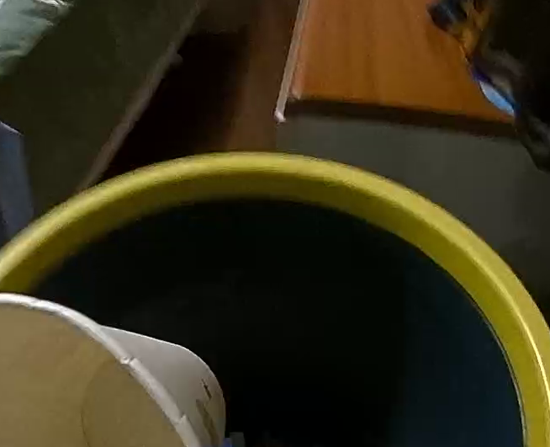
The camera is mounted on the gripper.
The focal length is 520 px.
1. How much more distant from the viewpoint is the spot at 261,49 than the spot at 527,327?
Approx. 1.773 meters
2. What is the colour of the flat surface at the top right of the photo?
Orange-brown
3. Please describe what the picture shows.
The picture shows a view over a dark round container with a yellow rim, with a white cup-like object at the lower left and an orange-brown surface in the background.
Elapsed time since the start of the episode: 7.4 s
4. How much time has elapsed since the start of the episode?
7.4 s
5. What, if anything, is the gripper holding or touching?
It cannot be clearly determined from the photo whether the gripper is holding or touching anything.
